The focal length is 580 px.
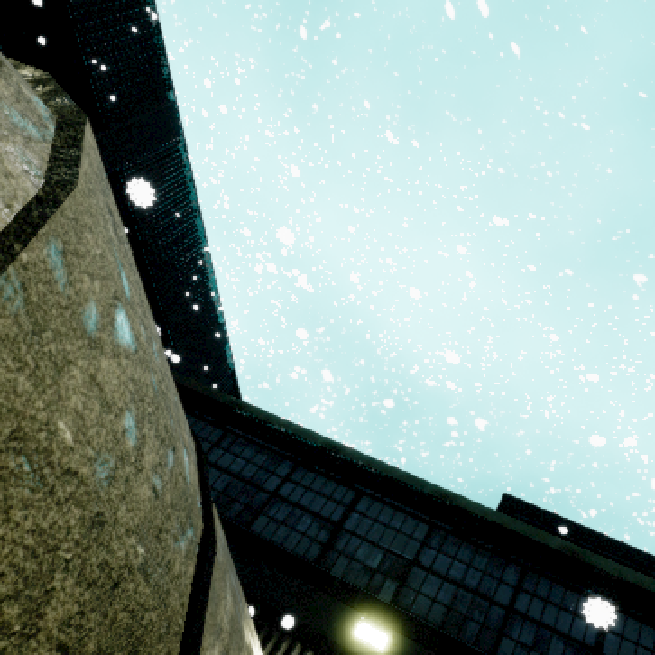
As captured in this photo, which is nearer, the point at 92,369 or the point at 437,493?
the point at 92,369

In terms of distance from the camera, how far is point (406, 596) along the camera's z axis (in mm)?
7593

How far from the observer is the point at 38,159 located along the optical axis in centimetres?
113

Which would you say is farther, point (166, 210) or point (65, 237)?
point (166, 210)

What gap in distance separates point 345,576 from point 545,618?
2784 millimetres

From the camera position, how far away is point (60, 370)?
1.01 metres

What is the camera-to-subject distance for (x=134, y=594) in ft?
4.29

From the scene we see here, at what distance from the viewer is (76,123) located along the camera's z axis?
4.26 feet

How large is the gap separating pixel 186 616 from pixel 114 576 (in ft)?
1.43

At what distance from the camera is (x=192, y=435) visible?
206 centimetres

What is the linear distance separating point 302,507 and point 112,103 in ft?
39.6

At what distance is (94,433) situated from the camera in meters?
1.12

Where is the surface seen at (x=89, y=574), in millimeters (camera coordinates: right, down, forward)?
(-461, 490, 1146)

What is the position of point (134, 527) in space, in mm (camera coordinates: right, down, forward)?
(-419, 447, 1287)

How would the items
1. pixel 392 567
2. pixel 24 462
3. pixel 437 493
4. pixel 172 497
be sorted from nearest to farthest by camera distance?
1. pixel 24 462
2. pixel 172 497
3. pixel 392 567
4. pixel 437 493

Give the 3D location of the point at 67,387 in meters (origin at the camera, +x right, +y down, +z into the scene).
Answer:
(-0.44, 0.11, 1.03)

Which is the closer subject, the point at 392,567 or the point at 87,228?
the point at 87,228

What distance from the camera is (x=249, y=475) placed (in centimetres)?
934

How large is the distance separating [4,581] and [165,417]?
58 cm

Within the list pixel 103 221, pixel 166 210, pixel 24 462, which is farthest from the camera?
pixel 166 210

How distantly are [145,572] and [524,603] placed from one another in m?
7.53

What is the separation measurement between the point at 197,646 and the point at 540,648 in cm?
700

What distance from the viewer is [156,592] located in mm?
1404
